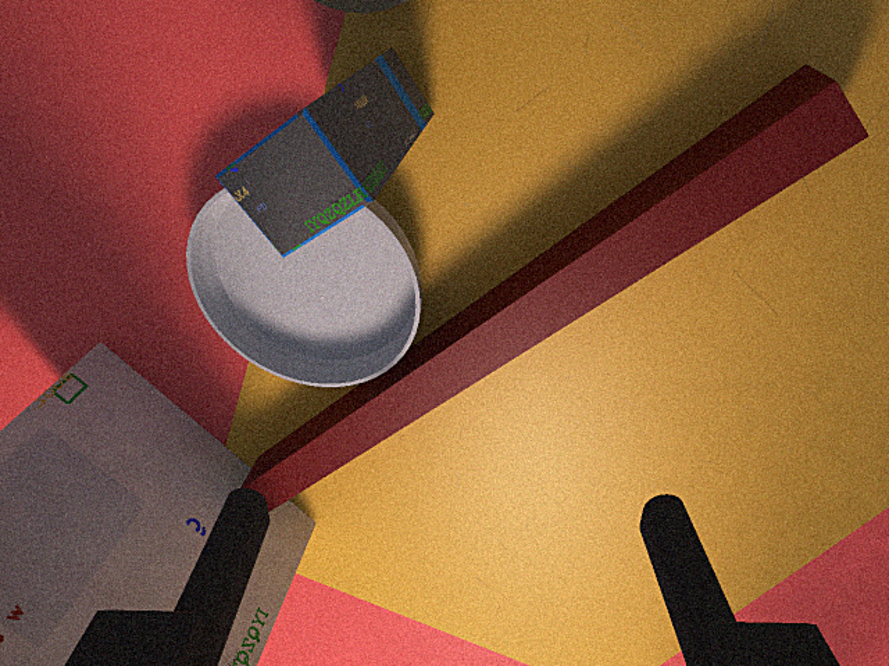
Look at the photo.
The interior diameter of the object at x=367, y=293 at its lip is 8.7 cm.
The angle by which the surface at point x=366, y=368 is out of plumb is 10°.
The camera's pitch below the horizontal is 55°.
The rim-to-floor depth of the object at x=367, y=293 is 1.3 cm.
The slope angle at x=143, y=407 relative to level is 90°.
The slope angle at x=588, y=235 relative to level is 90°.
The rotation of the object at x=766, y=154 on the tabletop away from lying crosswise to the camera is 44°.
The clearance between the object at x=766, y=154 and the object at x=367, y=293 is 0.4 cm.
